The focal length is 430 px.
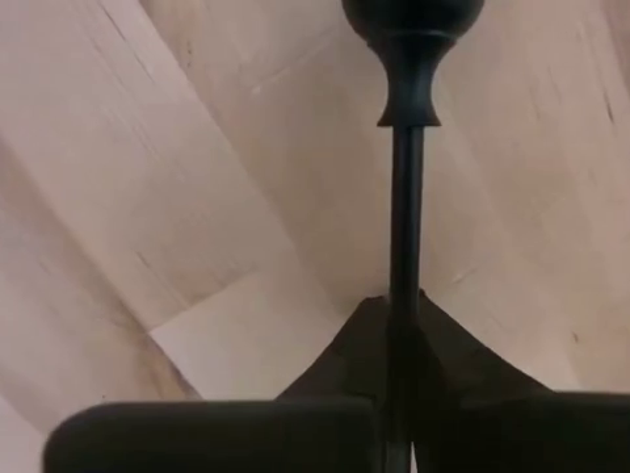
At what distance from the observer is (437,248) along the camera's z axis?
9.7 centimetres

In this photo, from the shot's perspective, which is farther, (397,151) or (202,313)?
(202,313)

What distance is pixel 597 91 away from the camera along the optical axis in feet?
0.275

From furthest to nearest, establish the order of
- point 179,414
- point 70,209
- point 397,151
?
point 70,209
point 397,151
point 179,414

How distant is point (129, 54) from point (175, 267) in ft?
0.151

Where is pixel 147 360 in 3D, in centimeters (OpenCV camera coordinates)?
(-4.2, 3.1, 11.1)

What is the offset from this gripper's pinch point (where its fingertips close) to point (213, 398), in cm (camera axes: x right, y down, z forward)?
(-4.7, 2.4, 0.6)

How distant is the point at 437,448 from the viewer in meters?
0.067

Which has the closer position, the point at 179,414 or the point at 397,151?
the point at 179,414

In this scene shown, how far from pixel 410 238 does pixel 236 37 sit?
5.2 centimetres

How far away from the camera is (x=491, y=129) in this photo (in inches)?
3.46

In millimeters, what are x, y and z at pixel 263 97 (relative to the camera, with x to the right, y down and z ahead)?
(-10, -29, 89)

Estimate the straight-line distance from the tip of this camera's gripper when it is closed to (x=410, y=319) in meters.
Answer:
0.024

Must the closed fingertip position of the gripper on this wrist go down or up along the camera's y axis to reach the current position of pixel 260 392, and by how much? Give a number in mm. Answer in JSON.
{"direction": "down", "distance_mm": 22}

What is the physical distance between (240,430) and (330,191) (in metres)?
0.065

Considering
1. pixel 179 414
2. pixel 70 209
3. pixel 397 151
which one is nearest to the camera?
pixel 179 414

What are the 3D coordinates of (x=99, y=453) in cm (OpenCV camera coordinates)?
(-1.8, 1.8, 3.7)

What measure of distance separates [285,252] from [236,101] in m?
0.034

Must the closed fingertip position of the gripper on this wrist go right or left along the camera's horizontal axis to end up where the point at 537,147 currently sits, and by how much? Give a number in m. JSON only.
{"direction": "right", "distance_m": 0.028}

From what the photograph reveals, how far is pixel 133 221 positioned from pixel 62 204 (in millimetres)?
16

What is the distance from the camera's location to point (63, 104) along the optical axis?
0.303 feet

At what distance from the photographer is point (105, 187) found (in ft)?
0.319

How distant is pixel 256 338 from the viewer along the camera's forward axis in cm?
10.7

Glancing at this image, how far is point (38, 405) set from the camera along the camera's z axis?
11.8 centimetres

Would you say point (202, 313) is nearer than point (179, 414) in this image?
No

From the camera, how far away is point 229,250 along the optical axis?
0.328 feet

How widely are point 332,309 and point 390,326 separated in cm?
2.2
